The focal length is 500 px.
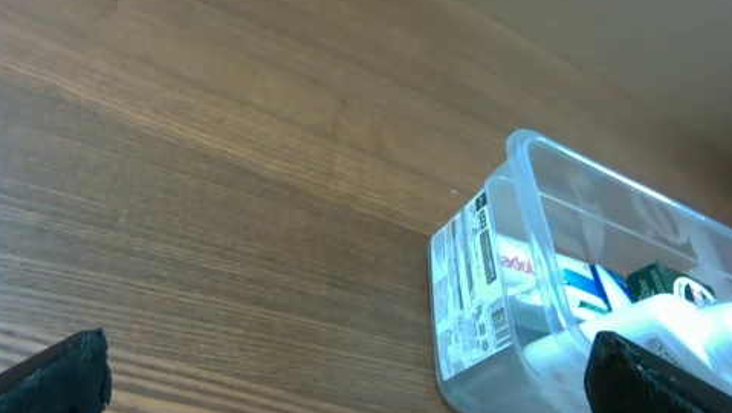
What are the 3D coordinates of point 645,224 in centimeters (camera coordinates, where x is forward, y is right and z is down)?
(32.3, 18.0, 1.1)

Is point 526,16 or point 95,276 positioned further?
point 526,16

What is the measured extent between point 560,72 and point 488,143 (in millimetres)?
268

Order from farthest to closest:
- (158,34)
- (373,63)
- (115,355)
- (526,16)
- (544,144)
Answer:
(526,16) → (373,63) → (158,34) → (544,144) → (115,355)

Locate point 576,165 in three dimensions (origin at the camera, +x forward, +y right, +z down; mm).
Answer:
(281, 119, -23)

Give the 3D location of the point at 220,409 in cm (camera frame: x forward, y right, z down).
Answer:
(20.8, -6.0, 8.4)

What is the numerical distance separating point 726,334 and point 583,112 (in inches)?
16.86

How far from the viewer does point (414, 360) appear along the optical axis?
27.3 cm

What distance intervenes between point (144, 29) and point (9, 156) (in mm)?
128

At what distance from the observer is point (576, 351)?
19.0cm

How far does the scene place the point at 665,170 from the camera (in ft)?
2.06

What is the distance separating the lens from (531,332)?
0.21 meters

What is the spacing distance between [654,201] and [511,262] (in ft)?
0.43

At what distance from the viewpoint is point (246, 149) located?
296 mm

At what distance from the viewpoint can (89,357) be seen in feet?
0.29

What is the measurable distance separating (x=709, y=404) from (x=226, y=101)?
0.958 feet

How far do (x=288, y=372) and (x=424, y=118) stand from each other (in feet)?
0.82

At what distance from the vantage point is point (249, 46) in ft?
1.16

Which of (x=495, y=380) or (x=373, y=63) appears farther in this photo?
(x=373, y=63)

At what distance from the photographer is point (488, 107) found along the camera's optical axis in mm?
483

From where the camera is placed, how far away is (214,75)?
31.7cm

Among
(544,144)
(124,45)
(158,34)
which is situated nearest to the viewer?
(544,144)

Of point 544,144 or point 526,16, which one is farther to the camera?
point 526,16
